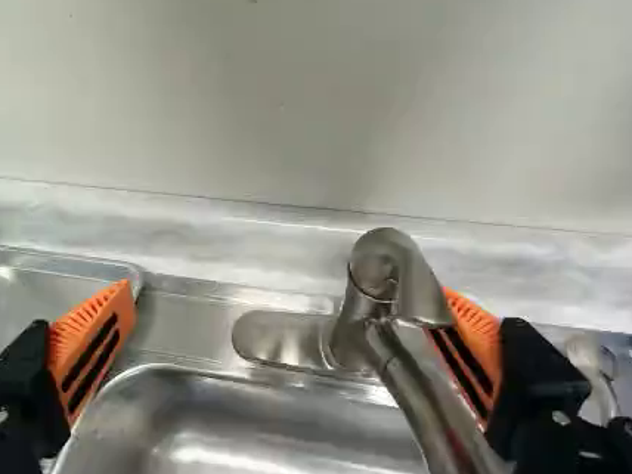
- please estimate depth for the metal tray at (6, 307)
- The camera is 39.4 centimeters from the metal tray at (6, 307).
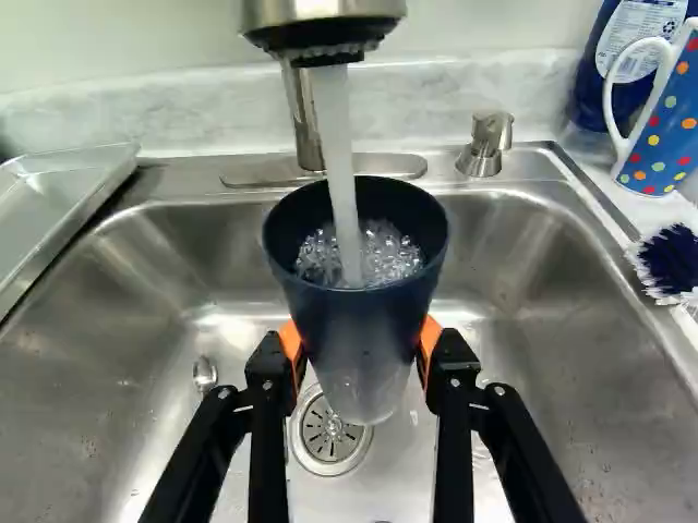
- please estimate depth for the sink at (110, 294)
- The camera is 32.0 centimeters from the sink at (110, 294).
